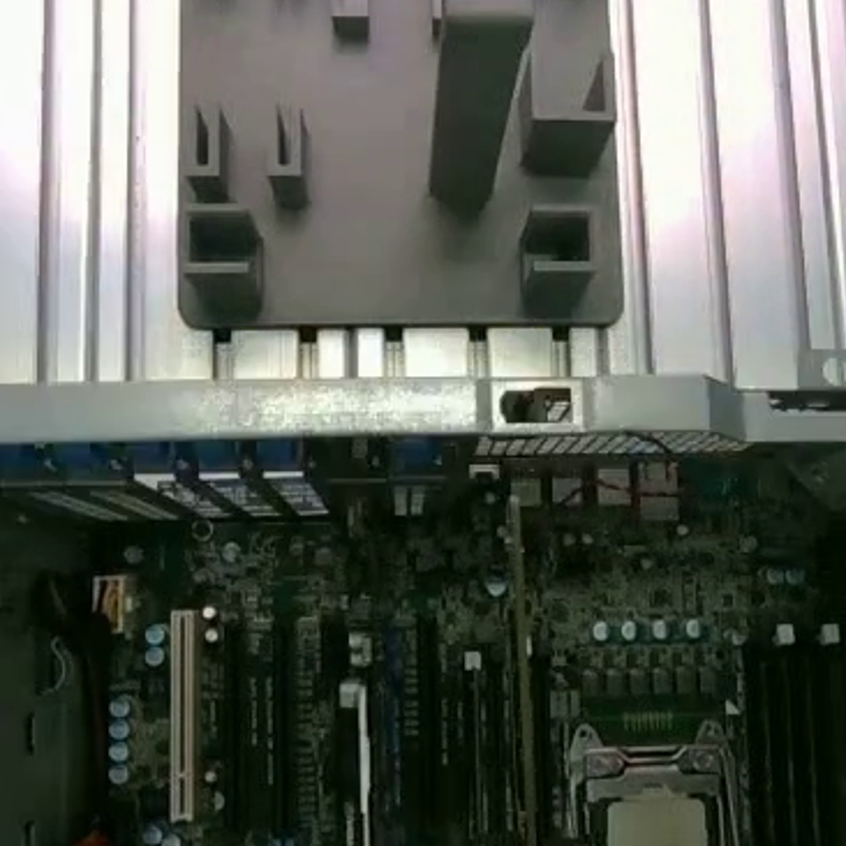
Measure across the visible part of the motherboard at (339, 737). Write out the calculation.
True span ~ 27.4 cm
Opposite edges: (104, 759), (742, 702)
Span in pixels = sqrt((742 - 104)**2 + (759 - 702)**2) = 641 px
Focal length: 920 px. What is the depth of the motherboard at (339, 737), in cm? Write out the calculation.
Depth = focal length * true span / span in pixels = 920 * 27.4 / 641 = 39.3 cm
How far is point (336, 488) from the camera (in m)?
0.311
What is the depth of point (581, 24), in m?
0.448
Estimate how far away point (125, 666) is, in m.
0.387
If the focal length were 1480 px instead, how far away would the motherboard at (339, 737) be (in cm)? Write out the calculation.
Depth = focal length * true span / span in pixels = 1480 * 27.4 / 641 = 63.3 cm
